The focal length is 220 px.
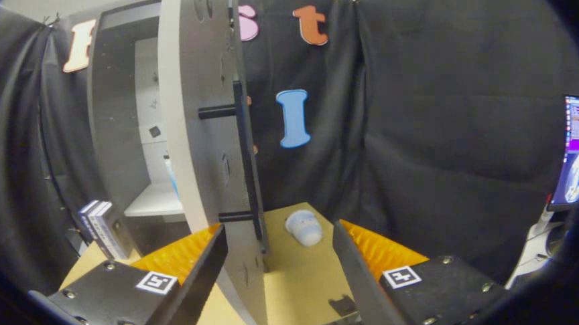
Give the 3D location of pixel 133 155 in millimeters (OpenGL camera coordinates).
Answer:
(-487, 12, -562)

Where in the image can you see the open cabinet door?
[197, 113]

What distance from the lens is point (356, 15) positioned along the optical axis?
3.099 ft

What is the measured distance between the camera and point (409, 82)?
84.3 centimetres

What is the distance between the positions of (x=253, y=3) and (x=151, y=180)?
96.9 centimetres

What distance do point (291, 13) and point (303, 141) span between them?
2.434ft

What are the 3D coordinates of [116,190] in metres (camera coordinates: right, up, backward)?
(-0.428, -0.096, -0.423)

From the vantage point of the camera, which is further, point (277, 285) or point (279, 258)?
point (279, 258)

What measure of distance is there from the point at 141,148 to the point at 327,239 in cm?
79.7

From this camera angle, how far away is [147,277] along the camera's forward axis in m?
0.068

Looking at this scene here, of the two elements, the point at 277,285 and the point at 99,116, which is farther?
the point at 277,285

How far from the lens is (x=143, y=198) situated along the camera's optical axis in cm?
53.6

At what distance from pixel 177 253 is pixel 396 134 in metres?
1.094

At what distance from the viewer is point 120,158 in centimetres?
47.1

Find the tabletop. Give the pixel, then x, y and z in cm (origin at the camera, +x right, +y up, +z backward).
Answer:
(301,287), at (4.1, -44.4, -57.3)

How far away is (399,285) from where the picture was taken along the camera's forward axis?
69 mm

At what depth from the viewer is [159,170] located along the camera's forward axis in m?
0.690

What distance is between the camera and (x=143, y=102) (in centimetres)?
61.8

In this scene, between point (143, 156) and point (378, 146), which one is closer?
point (143, 156)
